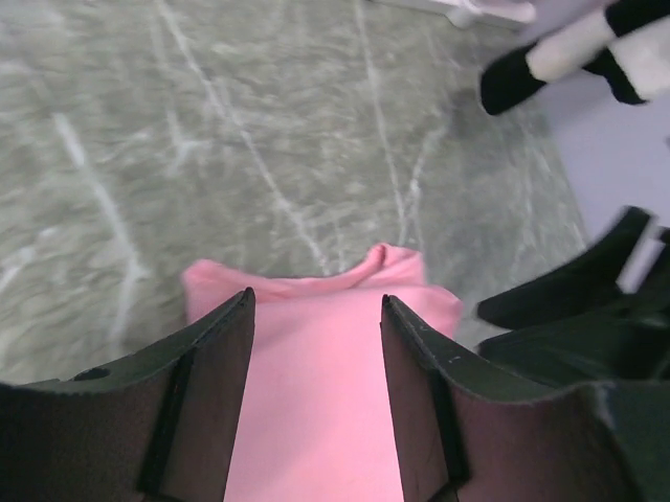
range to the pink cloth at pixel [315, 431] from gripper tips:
144 millimetres
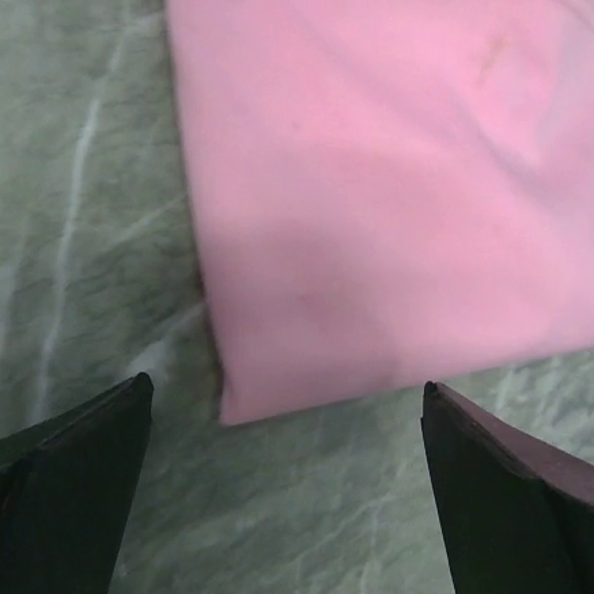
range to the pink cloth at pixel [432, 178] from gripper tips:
97 millimetres
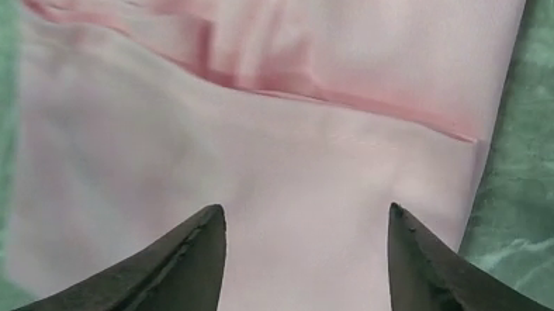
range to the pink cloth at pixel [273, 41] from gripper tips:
89 millimetres
